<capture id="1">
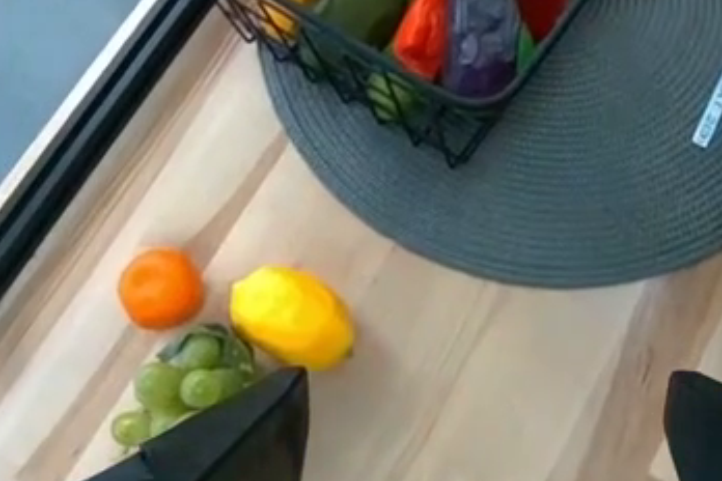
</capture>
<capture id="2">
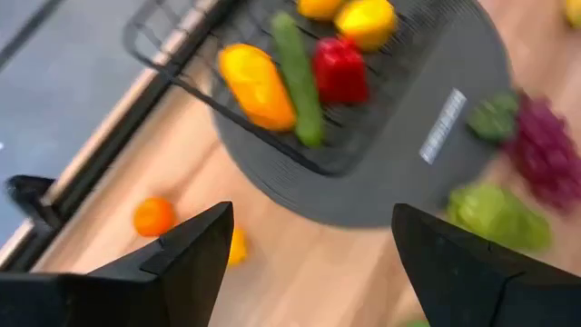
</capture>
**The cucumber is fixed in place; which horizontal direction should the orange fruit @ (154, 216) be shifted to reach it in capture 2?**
right

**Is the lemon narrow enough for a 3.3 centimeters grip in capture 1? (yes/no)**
no

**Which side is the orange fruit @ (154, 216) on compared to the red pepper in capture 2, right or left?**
left

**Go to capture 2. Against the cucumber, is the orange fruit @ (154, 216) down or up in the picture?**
down

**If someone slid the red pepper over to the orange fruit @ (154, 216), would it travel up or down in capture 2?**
down

